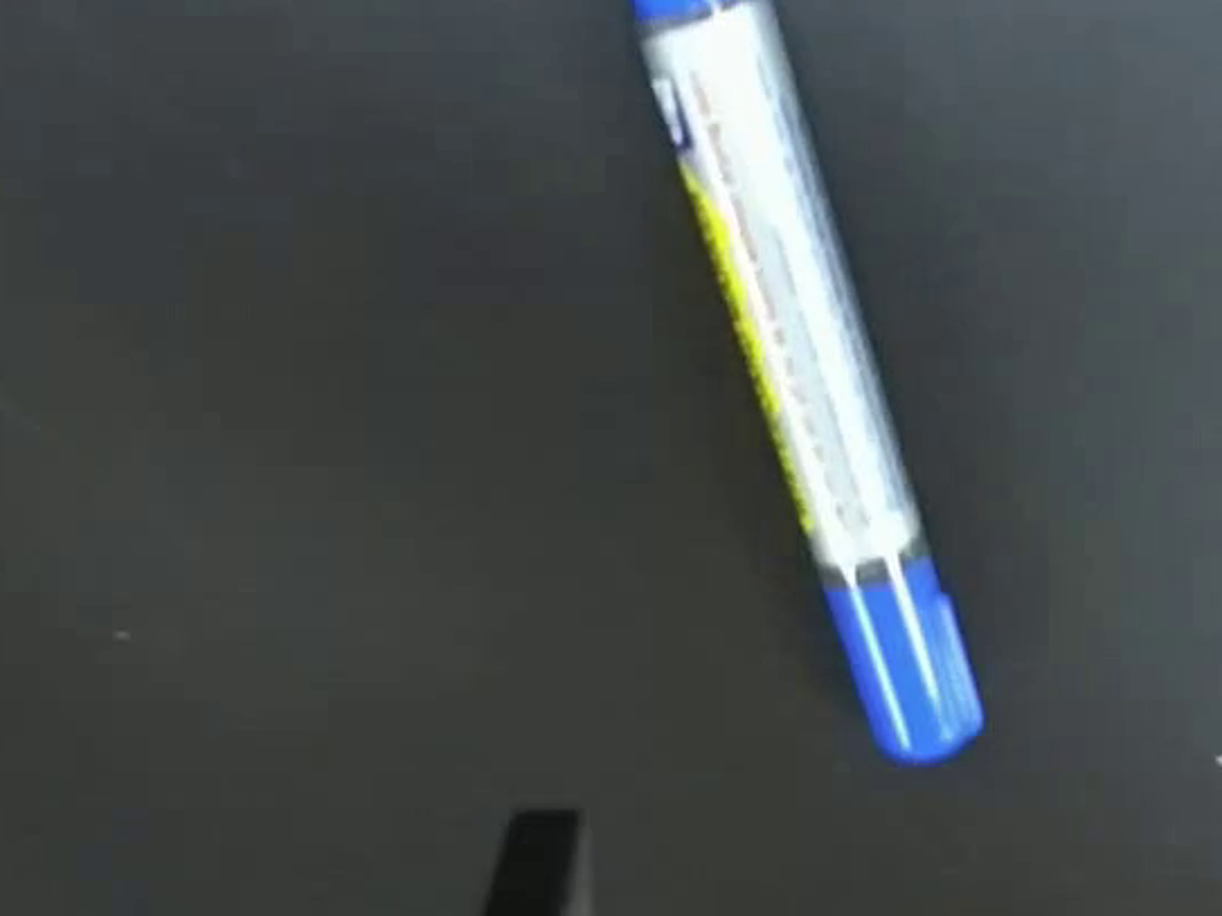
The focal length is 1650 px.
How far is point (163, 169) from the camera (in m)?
0.255
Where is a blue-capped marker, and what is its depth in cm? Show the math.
Pixel: (719, 70)
Endpoints: (756, 373), (865, 339)
Apparent size = sqrt((865 - 756)^2 + (373 - 339)^2) = 114 px
Physical size: about 1.7 cm
Depth = focal length * physical size / apparent size = 1650 * 1.7 / 114 = 24.6 cm
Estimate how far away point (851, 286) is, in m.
0.256
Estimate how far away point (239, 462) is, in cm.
28.0
